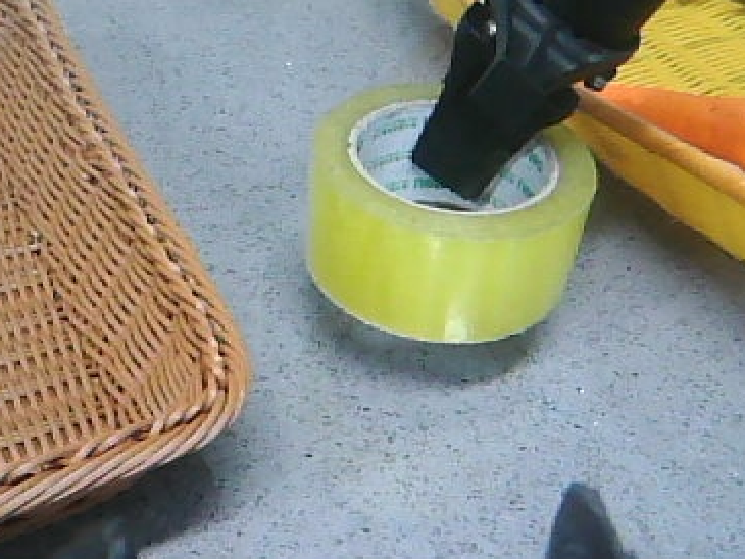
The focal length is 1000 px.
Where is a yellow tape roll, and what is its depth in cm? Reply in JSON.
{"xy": [429, 264], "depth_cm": 35.1}
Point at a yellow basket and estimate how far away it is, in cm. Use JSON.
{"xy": [705, 45], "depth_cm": 61.3}
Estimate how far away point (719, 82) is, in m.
0.582
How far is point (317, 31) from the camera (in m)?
0.607
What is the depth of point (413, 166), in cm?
42.0
